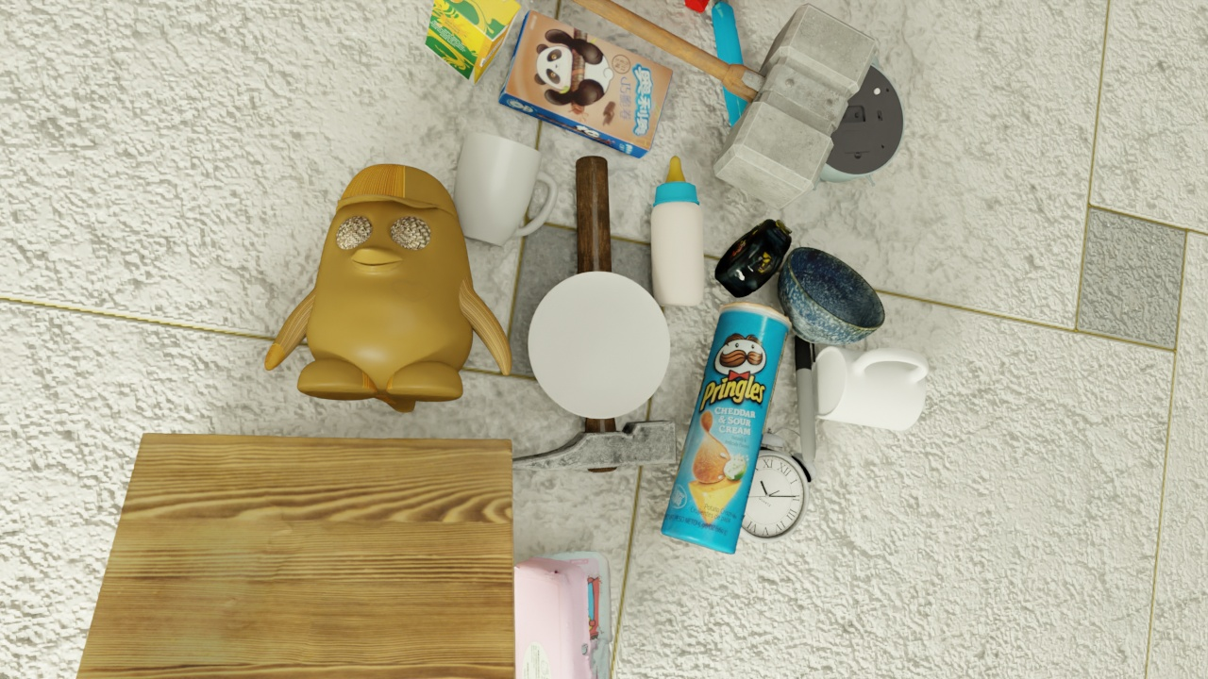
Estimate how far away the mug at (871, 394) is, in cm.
86.1
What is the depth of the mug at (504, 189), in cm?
79.4
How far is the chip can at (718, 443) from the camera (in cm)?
81.7
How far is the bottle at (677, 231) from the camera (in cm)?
83.9
